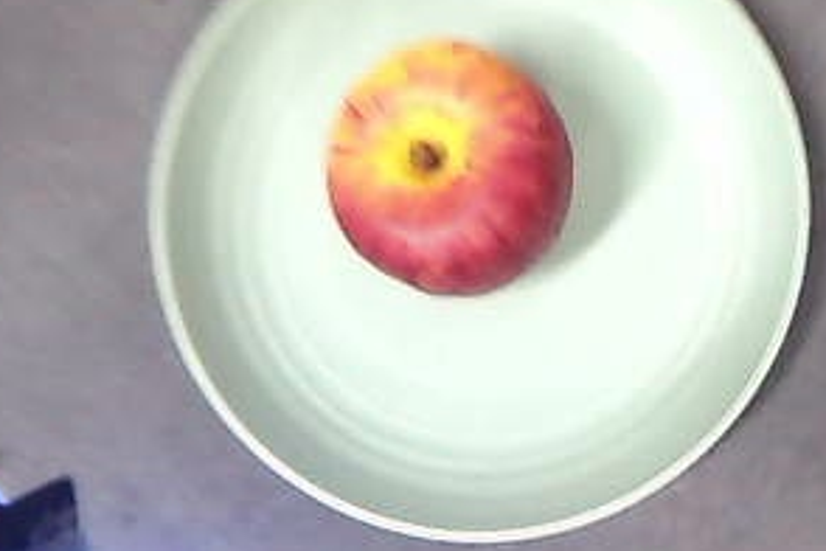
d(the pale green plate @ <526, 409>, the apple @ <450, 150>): 9.7 centimetres.
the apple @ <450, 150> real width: 6.7 centimetres.
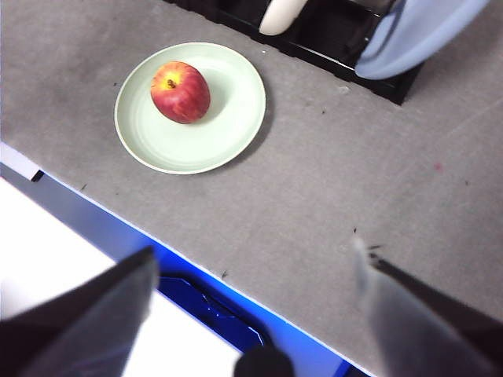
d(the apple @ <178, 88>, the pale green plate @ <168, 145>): 8.3 centimetres.
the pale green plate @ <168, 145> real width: 20.3 centimetres.
